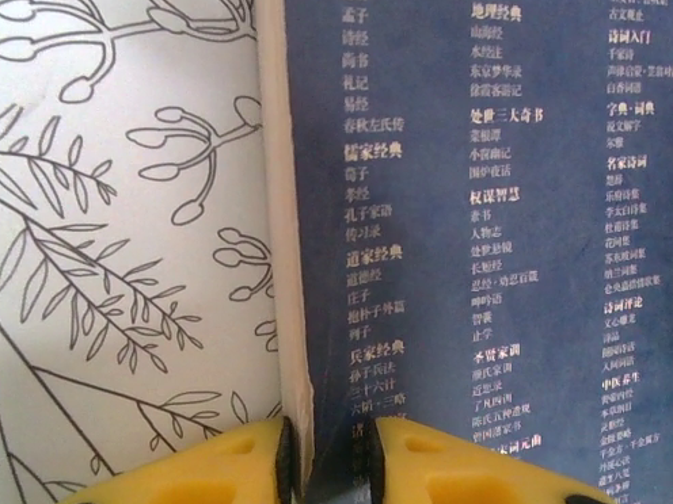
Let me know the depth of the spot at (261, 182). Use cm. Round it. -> 9
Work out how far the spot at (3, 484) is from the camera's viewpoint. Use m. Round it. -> 0.08
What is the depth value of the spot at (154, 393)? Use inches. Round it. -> 3
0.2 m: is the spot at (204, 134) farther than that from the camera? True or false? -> false
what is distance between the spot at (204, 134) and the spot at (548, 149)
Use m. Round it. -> 0.06
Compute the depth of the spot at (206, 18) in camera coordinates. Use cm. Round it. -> 8
